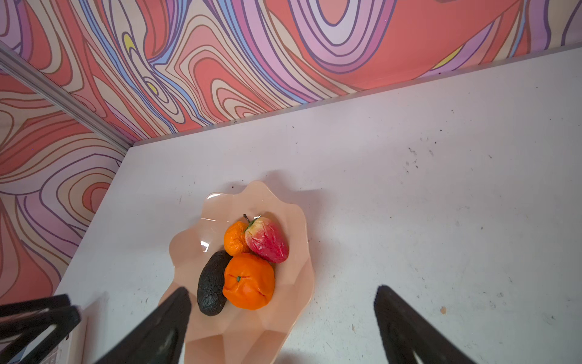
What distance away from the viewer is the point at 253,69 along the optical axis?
1.561 ft

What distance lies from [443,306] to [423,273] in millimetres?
37

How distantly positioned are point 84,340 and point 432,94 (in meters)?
0.814

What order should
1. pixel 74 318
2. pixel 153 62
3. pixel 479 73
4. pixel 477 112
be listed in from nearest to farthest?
pixel 74 318
pixel 477 112
pixel 479 73
pixel 153 62

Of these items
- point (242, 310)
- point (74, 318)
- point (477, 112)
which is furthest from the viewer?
point (477, 112)

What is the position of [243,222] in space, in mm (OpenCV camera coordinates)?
(-70, 73, 383)

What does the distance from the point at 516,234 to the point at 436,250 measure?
93mm

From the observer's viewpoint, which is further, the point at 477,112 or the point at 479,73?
the point at 479,73

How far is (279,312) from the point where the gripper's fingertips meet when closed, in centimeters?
22.2

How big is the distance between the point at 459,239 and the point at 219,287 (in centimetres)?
34.5

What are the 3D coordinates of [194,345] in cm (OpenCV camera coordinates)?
(-11.7, 21.2, 28.0)

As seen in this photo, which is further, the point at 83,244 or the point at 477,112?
the point at 83,244

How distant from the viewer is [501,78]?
363mm

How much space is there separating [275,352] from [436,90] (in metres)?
0.494

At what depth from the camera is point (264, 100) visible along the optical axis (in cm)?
54.0

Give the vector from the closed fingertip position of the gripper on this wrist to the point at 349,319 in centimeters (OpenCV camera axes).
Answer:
(9.5, 12.5, 18.2)

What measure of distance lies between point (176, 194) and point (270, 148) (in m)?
0.259

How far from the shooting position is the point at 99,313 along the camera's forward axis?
1.376 feet

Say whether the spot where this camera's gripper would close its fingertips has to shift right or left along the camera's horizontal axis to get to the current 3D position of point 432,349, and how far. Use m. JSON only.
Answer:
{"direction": "right", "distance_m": 0.046}

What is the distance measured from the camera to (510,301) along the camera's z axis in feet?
0.770

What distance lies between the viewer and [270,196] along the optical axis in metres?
0.346

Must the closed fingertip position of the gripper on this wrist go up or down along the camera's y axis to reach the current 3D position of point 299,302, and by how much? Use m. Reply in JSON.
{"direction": "down", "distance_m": 0.093}

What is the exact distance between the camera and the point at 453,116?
36.1cm

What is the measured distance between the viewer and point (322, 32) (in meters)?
0.401

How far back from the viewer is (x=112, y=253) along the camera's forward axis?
48.8 cm

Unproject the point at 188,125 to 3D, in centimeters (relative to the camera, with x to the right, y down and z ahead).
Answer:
(-28.9, -16.4, 63.9)

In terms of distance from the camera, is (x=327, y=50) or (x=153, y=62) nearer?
(x=327, y=50)
